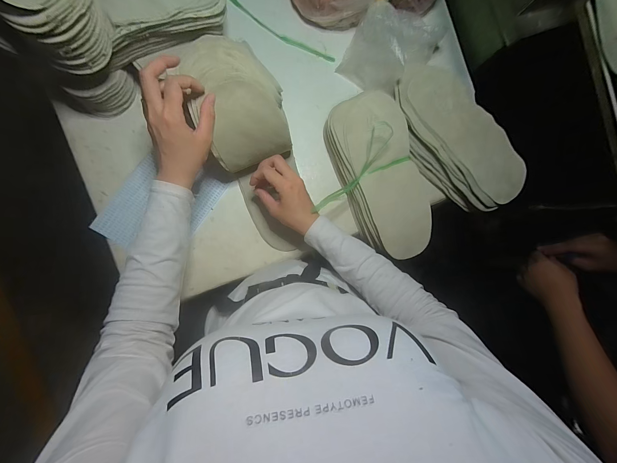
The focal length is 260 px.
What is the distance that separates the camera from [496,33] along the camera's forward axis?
503 millimetres

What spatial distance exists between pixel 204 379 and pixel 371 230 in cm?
34.3

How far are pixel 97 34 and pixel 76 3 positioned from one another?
3.7 cm

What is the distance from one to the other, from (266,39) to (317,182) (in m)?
0.276

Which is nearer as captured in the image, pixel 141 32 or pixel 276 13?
pixel 141 32

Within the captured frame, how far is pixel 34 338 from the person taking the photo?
1.422 m

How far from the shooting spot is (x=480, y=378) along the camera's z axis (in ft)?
0.774

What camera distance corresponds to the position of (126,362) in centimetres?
26.2

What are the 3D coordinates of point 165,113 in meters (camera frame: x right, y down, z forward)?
(-0.159, -0.131, 0.290)

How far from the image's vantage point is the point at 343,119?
0.435 m

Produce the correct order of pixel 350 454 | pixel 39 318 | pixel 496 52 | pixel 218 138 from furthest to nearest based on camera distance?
1. pixel 39 318
2. pixel 496 52
3. pixel 218 138
4. pixel 350 454

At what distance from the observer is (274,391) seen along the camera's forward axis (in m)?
0.175

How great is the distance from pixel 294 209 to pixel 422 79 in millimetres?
333

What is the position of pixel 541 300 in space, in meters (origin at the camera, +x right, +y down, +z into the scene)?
(0.495, 0.147, 0.555)

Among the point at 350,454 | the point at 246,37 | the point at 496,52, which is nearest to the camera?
the point at 350,454

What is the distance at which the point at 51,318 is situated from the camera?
1.473 metres

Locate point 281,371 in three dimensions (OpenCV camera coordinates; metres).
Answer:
(-0.019, 0.100, 0.187)

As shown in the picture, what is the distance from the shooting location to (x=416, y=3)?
488 millimetres

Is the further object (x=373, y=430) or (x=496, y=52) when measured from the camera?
(x=496, y=52)

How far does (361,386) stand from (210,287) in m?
0.356

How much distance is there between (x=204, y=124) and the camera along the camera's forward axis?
0.328 meters

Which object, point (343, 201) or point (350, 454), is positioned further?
point (343, 201)

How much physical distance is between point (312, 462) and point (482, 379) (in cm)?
17.9
